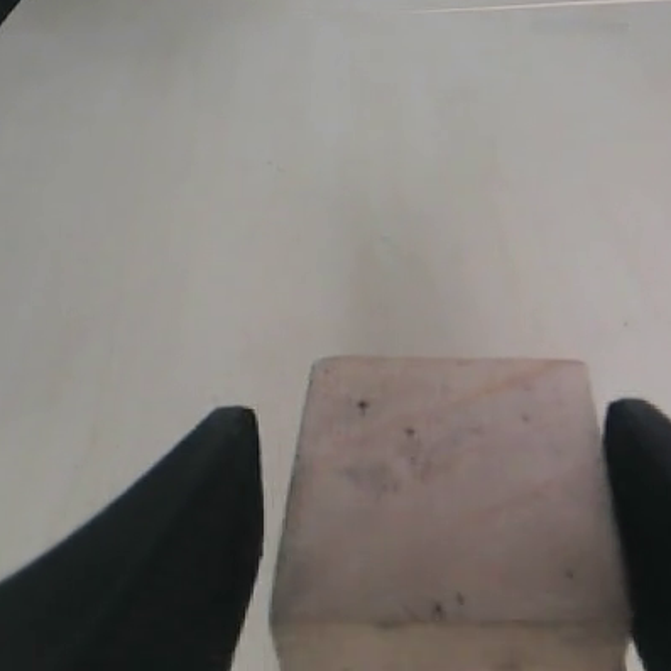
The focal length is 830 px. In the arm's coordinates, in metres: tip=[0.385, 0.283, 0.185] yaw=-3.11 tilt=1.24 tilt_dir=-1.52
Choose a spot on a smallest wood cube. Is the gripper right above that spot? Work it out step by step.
Smallest wood cube: at (452, 545)
Where the gripper would land: (432, 466)
Gap right in the image ≈ 0.002 m
Gap up in the image ≈ -0.020 m
Image right, in the arm's axes = (cos(yaw), sin(yaw)) = (cos(-3.11), sin(-3.11)) = (-1.000, -0.032)
Image up, in the arm's axes = (-sin(yaw), cos(yaw)) = (0.032, -1.000)
Move = gap right × image right + gap up × image up = 0.002 × (-1.000, -0.032) + (-0.020) × (0.032, -1.000) = (-0.003, 0.020) m
Target = tip + move = (0.385, 0.283) + (-0.003, 0.020) = (0.382, 0.303) m
Length of the move = √((-0.003)² + 0.020²) = 0.02022 m
Lined up (within 0.02 m)? 0.02022 ≥ 0.02, so no
